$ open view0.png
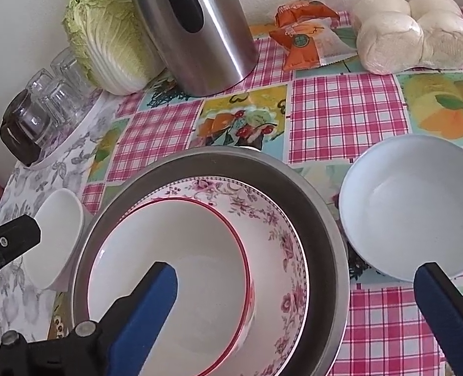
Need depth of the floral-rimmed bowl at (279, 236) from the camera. 20.9 cm
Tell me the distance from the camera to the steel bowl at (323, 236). 18.3 cm
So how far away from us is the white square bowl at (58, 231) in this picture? 33.9 cm
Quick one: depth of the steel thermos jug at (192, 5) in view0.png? 25.4 cm
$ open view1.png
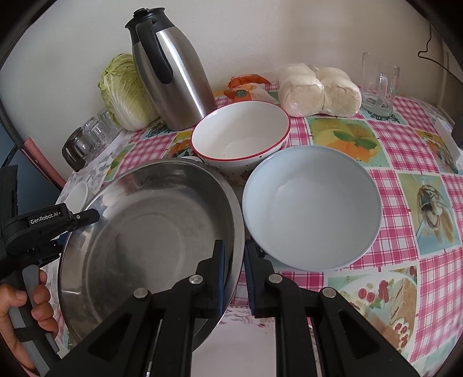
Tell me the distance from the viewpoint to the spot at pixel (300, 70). 23.3 cm
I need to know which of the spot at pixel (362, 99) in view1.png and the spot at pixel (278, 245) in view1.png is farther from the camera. the spot at pixel (362, 99) in view1.png
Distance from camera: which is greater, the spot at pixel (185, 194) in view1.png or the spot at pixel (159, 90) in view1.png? the spot at pixel (159, 90) in view1.png
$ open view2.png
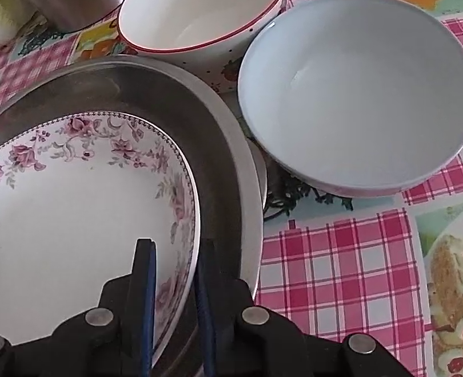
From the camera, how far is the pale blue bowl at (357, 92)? 17.3 cm
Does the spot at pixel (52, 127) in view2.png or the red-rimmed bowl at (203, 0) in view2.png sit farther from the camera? the red-rimmed bowl at (203, 0) in view2.png
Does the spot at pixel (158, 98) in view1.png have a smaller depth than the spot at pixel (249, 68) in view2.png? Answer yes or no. no
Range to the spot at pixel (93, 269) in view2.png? 14.9 cm
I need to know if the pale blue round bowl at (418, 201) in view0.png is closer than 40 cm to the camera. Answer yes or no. yes
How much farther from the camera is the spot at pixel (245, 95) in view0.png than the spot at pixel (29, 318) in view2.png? 22.4 cm
